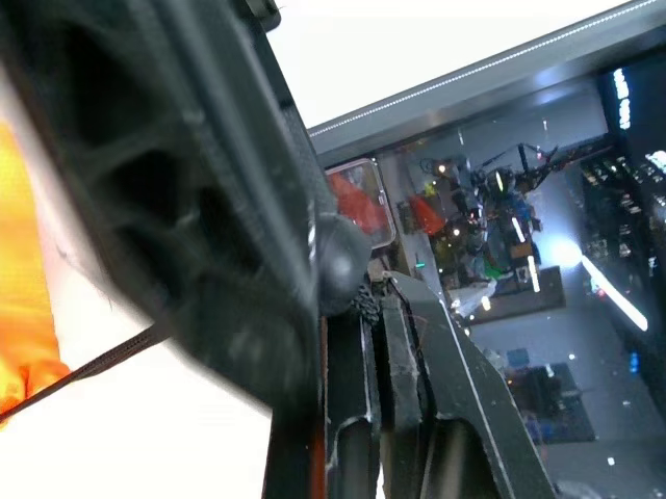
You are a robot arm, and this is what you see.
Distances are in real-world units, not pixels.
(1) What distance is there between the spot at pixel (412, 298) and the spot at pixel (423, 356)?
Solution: 1.3 centimetres
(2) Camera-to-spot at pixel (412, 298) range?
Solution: 7.6 centimetres
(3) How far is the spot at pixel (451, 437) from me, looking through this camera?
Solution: 5.9 centimetres
